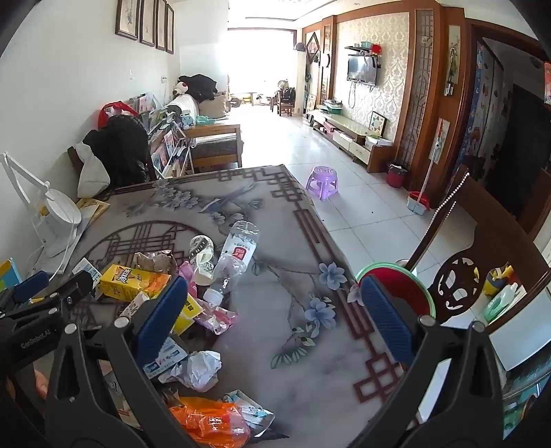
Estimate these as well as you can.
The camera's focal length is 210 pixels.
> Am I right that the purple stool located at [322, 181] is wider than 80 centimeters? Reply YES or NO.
NO
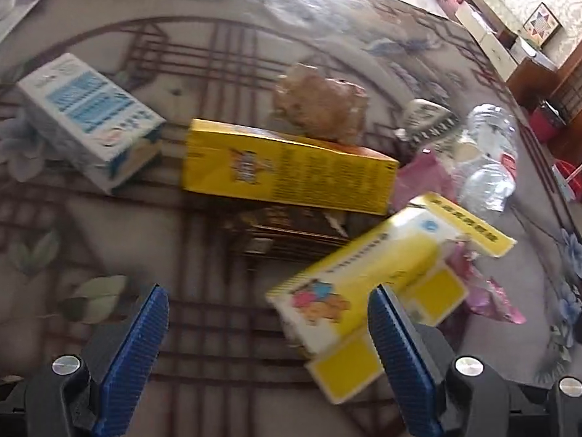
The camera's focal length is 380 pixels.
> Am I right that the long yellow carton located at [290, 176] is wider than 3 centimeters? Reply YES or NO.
YES
